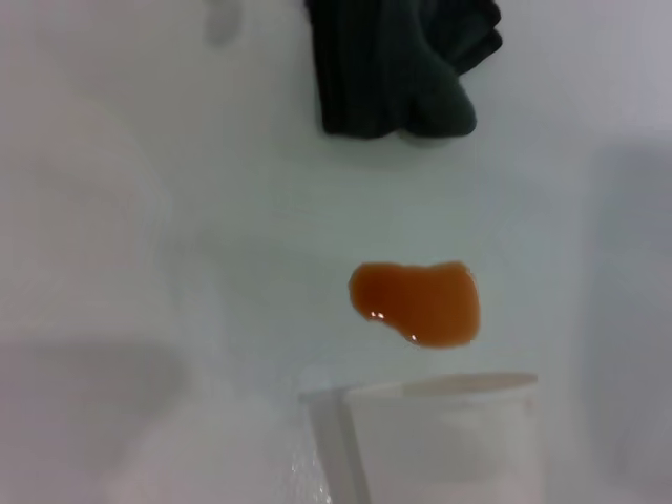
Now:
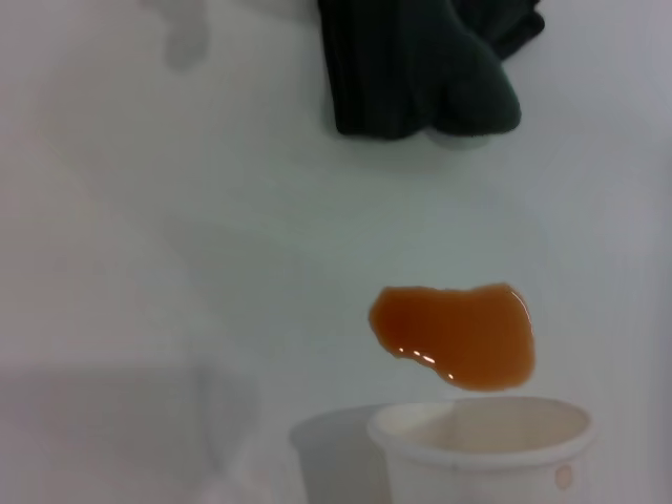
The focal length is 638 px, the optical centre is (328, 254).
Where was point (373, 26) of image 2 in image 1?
[356, 44]
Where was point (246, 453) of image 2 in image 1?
[245, 392]
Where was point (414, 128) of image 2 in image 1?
[388, 130]
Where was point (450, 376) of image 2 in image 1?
[413, 337]
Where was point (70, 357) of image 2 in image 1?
[104, 313]
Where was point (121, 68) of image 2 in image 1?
[142, 72]
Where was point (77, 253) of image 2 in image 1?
[107, 229]
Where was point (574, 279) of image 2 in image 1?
[516, 259]
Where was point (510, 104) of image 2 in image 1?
[467, 112]
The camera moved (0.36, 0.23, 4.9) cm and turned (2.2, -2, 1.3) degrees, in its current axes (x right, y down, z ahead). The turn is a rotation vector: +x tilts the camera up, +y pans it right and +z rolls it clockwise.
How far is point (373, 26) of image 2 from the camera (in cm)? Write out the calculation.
In image 1: (356, 44)
Lens distortion: small
Corrected for the turn = (356, 44) rotated by (-2.2, 2, -1.3) degrees = (373, 70)
Disparity in y = 70 - 26 = 44 px
Pixels from centre = 70 - 254 = -184 px
Depth = (focal length × move down - pixels from centre × move ahead) / disparity = (638 × 0.23 - (-184) × 4.9) / 44 = (146.74 - (-901.6)) / 44 = 1048.34 / 44 = 23.8 cm
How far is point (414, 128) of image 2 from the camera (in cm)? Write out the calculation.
In image 1: (388, 130)
Lens distortion: small
Corrected for the turn = (388, 130) rotated by (-2.2, 2, -1.3) degrees = (408, 153)
Disparity in y = 153 - 128 = 25 px
Pixels from centre = 153 - 254 = -101 px
Depth = (focal length × move down - pixels from centre × move ahead) / disparity = (638 × 0.23 - (-101) × 4.9) / 25 = (146.74 - (-494.9)) / 25 = 641.64 / 25 = 25.7 cm
